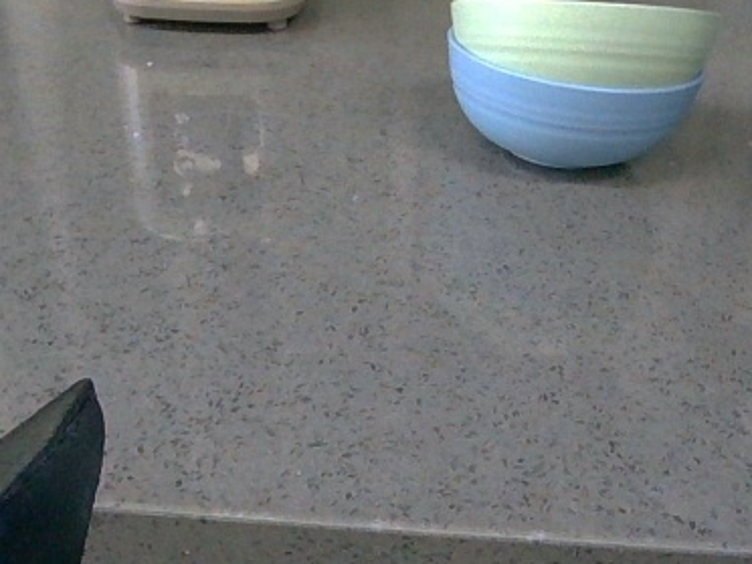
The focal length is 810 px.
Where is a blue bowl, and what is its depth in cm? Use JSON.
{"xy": [554, 124], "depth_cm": 37.9}
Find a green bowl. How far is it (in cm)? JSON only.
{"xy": [591, 43], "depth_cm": 36.9}
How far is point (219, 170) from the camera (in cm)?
41.2
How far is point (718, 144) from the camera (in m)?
0.47
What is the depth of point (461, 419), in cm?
27.2
